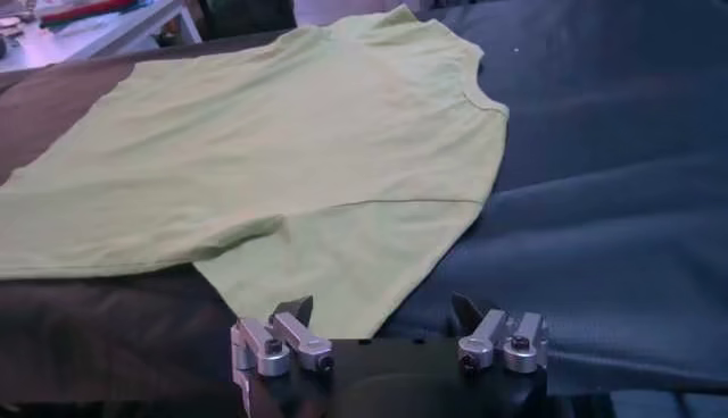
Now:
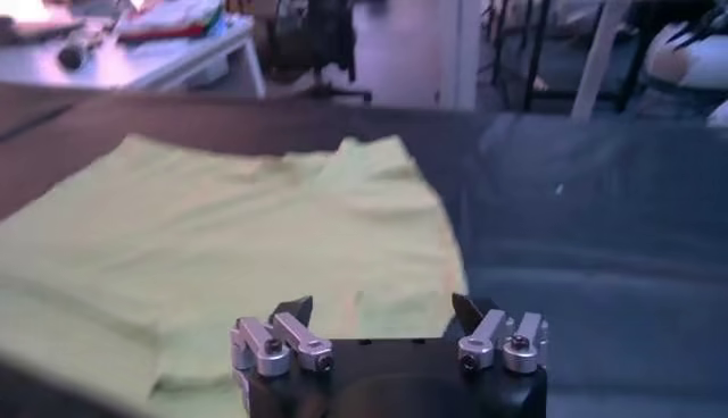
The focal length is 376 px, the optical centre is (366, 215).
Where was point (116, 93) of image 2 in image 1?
[59, 66]
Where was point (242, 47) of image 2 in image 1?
[179, 15]
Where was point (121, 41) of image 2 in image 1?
[43, 26]
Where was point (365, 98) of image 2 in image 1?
hidden
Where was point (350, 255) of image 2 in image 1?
[339, 134]
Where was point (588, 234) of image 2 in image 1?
[555, 75]
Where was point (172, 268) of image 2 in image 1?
[164, 182]
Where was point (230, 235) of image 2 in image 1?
[215, 146]
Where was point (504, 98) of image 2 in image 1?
hidden
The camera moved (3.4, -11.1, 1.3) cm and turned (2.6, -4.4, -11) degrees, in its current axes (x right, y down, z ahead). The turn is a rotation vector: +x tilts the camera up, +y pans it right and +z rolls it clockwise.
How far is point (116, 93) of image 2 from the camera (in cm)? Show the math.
Same point in image 1: (59, 66)
Lens distortion: small
Without the rotation = (59, 66) rotated by (-2.6, 4.4, 11) degrees = (139, 44)
Parallax in y = 44 - 93 = -49 px
Pixels from centre = 44 - 215 = -171 px
Depth = (focal length × move down - pixels from centre × move ahead) / parallax = (376 × (-11.1) - (-171) × 1.3) / (-49) = (-4173.6 - (-222.3)) / (-49) = -3951.3 / (-49) = 80.6 cm
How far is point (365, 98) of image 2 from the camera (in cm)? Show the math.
Same point in image 1: hidden, so can't triangulate
Depth by eye ≈ 238.0 cm
